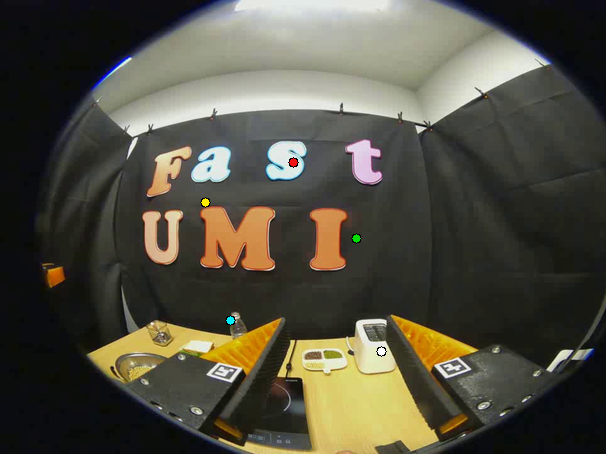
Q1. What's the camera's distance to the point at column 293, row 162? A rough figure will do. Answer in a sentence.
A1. The distance from the camera to the point at column 293, row 162 comes out to 92 centimetres.

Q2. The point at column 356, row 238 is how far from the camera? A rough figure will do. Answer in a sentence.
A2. The range from the camera to the point at column 356, row 238 is 88 centimetres.

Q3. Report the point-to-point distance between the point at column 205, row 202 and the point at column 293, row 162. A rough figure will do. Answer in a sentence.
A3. The 3D distance between the point at column 205, row 202 and the point at column 293, row 162 comes to 47 centimetres.

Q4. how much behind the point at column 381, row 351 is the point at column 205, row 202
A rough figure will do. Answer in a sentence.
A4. Measured from the camera, the point at column 205, row 202 sits behind the point at column 381, row 351 by 46 centimetres.

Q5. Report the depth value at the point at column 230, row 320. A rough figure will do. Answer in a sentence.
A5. The distance from the camera to the point at column 230, row 320 comes out to 83 centimetres.

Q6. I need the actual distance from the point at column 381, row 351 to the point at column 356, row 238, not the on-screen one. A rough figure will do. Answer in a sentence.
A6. The vector from the point at column 381, row 351 to the point at column 356, row 238 has a length of 57 centimetres.

